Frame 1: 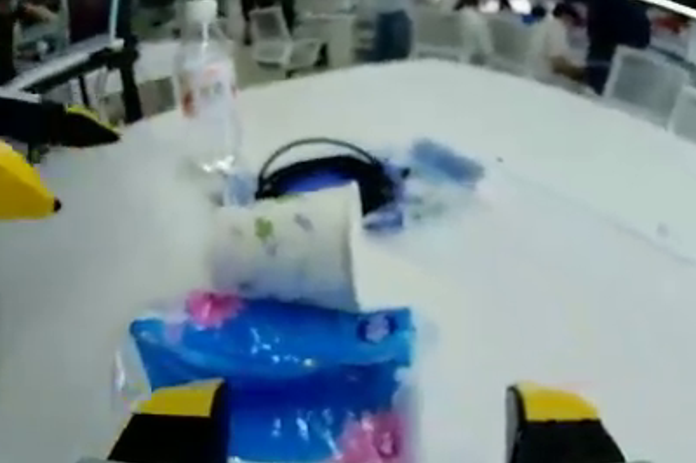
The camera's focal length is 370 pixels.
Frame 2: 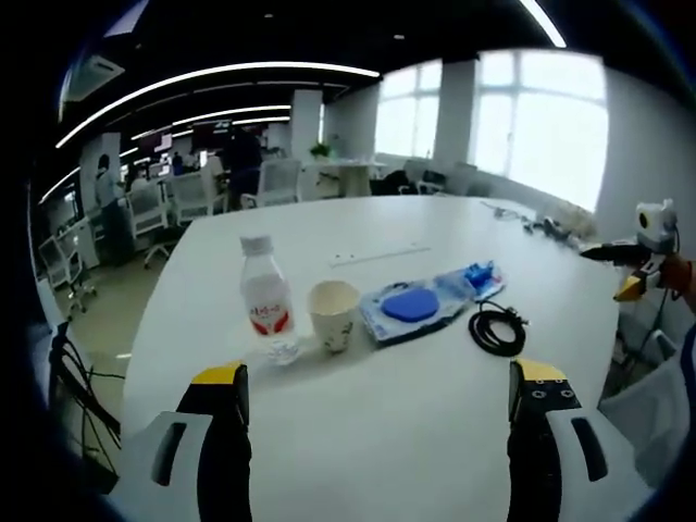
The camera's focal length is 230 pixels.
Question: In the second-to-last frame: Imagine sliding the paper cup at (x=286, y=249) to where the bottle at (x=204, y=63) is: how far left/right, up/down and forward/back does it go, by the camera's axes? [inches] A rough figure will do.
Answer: left by 4; up by 6; forward by 5

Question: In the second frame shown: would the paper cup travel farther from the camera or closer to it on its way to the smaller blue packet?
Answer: farther

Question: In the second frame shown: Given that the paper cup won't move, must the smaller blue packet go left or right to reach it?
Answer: left

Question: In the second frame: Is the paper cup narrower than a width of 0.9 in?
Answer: nope

